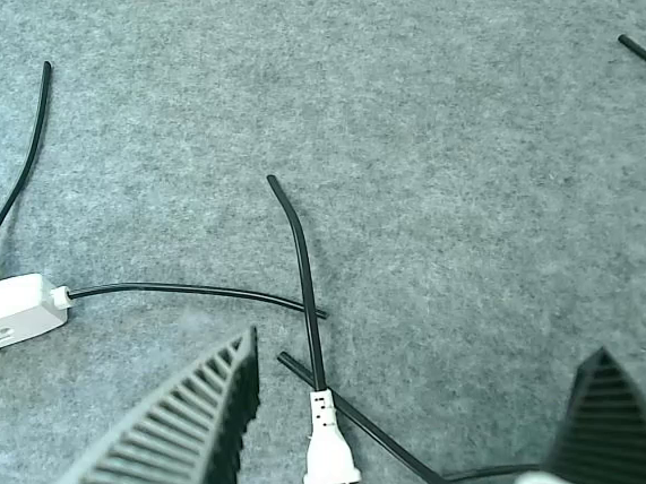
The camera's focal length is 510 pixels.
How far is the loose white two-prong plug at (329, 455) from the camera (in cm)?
21.1
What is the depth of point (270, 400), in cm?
23.7
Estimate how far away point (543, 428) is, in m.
0.225
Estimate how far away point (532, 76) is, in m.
0.298
